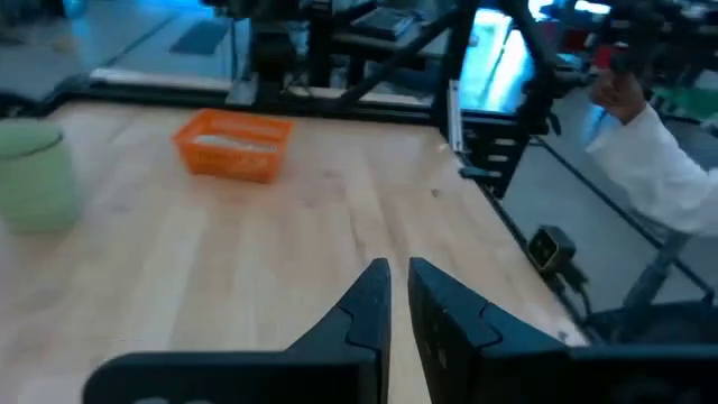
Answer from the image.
How far ahead of the fingertips is the green cup seen at (38, 184), measured along the gripper's pointing direction in centimeters?
Answer:
25 cm.
Looking down the gripper's axis, how far ahead of the tips is the orange bin seen at (238, 152) in centimeters?
Answer:
39 cm.
Align with the orange bin seen at (238, 152): left or right?
Answer:
Left.
How far do I shift left or right to line up with the green cup seen at (38, 184) in centimeters?
Answer:
Left by 34 cm.
